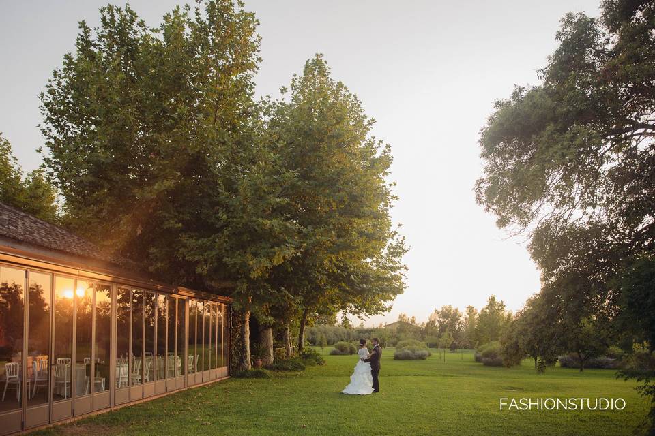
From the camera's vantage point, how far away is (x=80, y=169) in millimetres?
18500

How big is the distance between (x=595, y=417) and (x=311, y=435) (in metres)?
7.86

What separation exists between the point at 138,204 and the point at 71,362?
30.0 feet

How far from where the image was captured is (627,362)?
10867mm

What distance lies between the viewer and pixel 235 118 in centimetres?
2145

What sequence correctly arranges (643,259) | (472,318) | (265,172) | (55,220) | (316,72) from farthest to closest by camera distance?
(472,318) → (55,220) → (316,72) → (265,172) → (643,259)

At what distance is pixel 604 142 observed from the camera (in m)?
11.8

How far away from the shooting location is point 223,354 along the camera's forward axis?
886 inches

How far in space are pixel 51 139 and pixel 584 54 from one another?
19219mm

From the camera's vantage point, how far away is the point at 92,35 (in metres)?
22.2

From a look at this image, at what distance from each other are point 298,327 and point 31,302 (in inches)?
1251

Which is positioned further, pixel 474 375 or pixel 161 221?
pixel 474 375

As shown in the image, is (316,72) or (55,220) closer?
(316,72)

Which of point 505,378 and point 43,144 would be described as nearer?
point 43,144

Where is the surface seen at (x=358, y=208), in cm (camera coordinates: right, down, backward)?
(123, -36, -2045)

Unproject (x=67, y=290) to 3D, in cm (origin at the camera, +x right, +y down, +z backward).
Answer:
(-572, 160, -1134)

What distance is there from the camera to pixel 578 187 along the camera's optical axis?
39.8ft

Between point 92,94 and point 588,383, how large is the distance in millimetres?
24310

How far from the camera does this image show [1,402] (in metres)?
9.10

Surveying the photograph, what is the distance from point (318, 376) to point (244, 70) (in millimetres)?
14661

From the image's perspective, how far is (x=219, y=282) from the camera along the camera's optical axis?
20.9 meters

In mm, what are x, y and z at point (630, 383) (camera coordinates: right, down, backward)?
(14279, 7840, -24375)

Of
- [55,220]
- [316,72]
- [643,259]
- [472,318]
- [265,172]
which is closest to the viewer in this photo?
[643,259]
